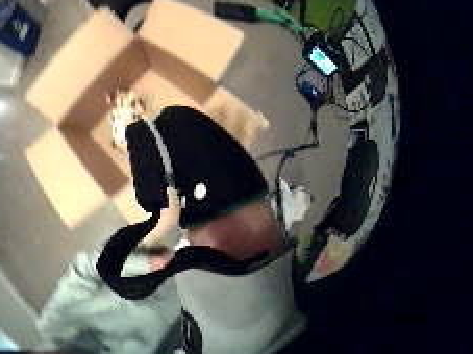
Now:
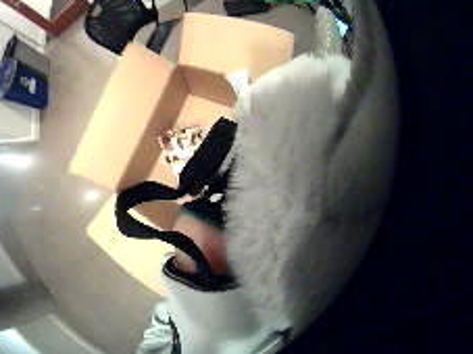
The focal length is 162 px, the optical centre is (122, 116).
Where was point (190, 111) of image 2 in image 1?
[145, 83]
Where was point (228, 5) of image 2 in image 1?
[219, 6]
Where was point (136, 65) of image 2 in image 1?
[102, 27]
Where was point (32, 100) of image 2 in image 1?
[20, 45]
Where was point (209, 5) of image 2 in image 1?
[202, 1]
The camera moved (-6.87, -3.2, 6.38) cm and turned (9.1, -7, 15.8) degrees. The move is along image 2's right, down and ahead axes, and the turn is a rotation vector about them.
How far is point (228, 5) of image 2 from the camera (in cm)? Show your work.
In image 1: (219, 6)
Lens distortion: too large to triangulate
Estimated depth ≈ 40.3 cm
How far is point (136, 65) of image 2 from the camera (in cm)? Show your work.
In image 1: (102, 27)
Lens distortion: too large to triangulate
Estimated depth ≈ 27.0 cm
